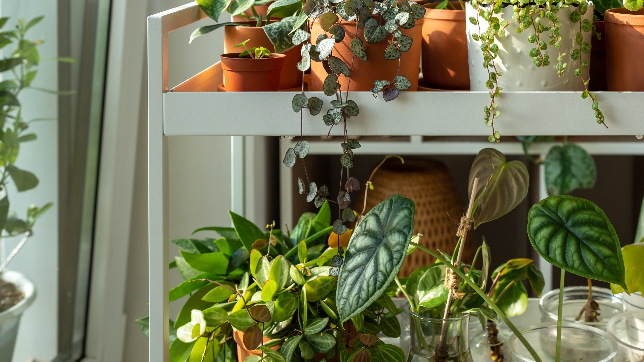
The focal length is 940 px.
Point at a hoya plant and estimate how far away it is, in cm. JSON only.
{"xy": [290, 303], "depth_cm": 97.2}
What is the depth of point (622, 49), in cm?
93.9
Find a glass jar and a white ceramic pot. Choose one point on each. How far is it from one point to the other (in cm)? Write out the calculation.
Glass jar: pixel (573, 360), depth ≈ 100.4 cm
White ceramic pot: pixel (521, 57), depth ≈ 93.1 cm
Offset in the image plane ≈ 32.3 cm
Depth offset = 100.4 − 93.1 = 7.3 cm
Total distance = √(offset in the image plane² + depth offset²) = √(32.3² + 7.3²) = 33.1 cm
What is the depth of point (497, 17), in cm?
91.9
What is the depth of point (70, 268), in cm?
149.3
